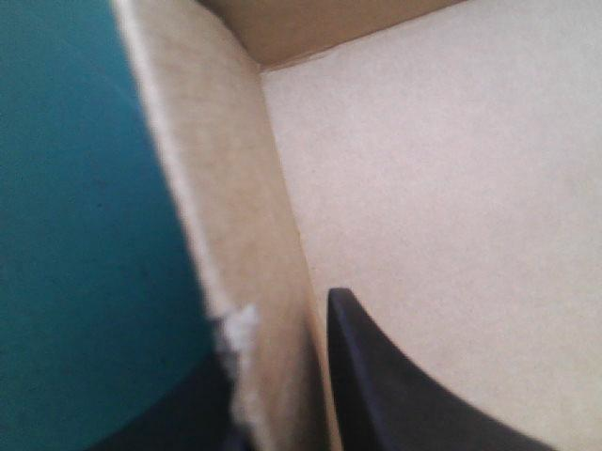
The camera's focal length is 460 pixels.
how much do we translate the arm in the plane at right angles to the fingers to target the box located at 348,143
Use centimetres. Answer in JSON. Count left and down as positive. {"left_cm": -1.6, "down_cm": -3.4}
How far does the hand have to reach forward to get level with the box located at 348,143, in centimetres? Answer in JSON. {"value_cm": 5.6}
